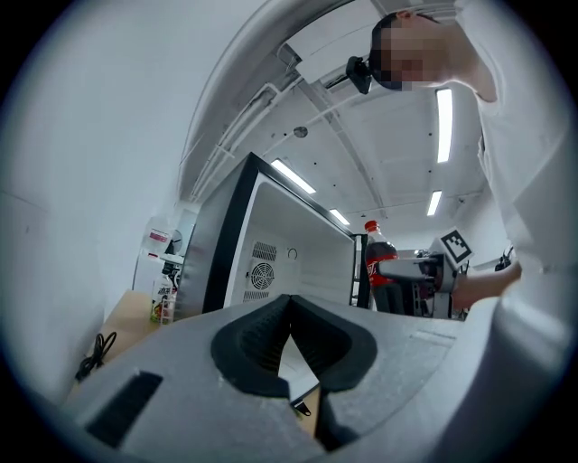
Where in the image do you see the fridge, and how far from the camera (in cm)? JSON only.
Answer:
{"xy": [270, 262], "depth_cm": 44.2}

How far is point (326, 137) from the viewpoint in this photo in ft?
7.748

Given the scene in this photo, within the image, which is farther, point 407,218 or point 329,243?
point 407,218

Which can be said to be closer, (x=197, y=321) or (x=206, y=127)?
(x=197, y=321)

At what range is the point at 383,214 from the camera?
4.269 metres

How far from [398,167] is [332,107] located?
222.4 centimetres

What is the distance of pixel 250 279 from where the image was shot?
0.384 metres

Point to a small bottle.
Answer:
(162, 304)

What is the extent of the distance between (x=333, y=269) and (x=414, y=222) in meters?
5.498

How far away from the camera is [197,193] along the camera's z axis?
151.14 inches

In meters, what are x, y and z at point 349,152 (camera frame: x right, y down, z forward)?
(1.183, -1.538, 2.401)

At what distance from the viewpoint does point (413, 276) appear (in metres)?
0.145

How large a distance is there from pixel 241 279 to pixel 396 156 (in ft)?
11.246

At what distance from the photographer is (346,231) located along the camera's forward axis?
1.293 feet

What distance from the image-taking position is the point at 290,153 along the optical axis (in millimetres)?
2939

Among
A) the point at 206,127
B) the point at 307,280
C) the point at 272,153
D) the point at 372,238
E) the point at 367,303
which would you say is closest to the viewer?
the point at 372,238

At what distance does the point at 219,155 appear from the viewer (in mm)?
2216

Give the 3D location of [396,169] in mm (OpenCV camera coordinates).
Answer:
(2448, -1364, 2509)

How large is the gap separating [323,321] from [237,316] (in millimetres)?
51
